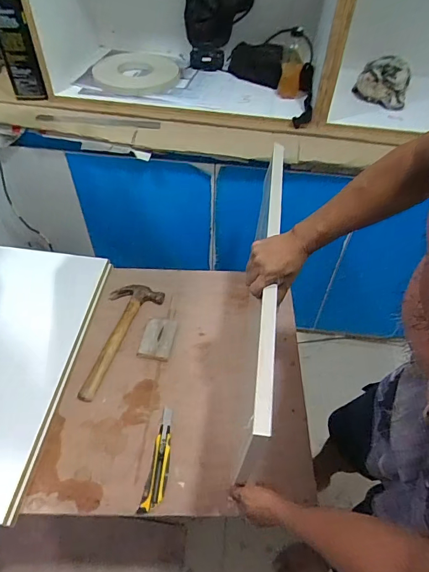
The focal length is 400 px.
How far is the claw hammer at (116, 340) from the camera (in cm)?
98.2
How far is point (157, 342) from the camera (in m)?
0.974
